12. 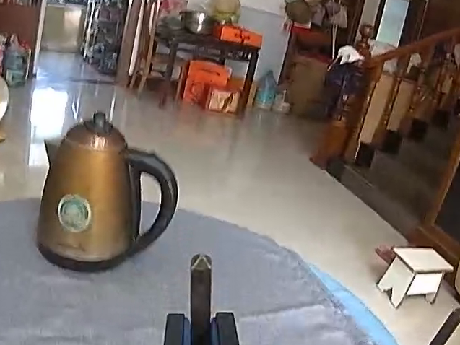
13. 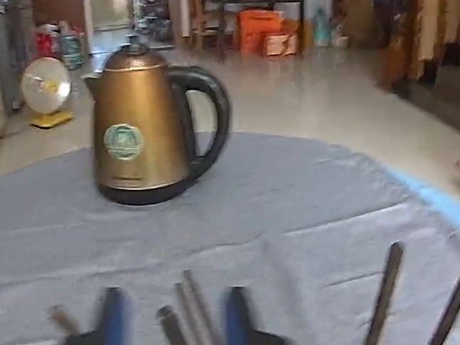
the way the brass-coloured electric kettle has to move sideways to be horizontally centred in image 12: right.
